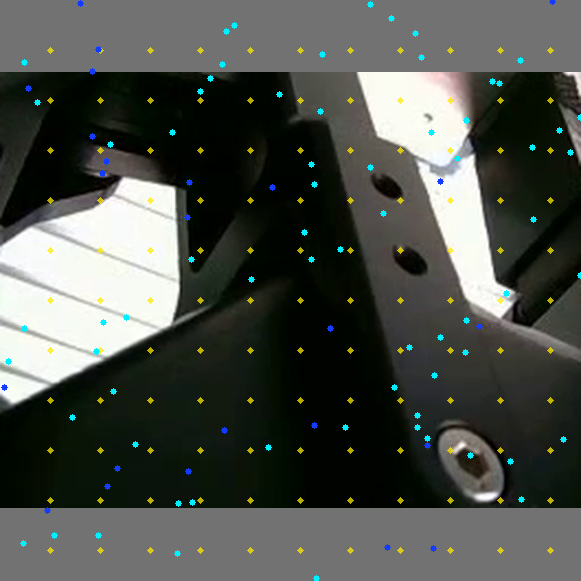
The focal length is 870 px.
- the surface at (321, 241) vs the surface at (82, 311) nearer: The surface at (321, 241).
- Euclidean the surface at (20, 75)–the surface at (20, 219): 0.022 meters.
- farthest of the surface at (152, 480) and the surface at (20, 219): The surface at (20, 219).
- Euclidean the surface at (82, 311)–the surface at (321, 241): 0.430 meters.
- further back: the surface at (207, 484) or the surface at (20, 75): The surface at (20, 75).
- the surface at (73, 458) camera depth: 0.064 meters.
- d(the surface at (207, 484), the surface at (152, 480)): 0.004 meters.
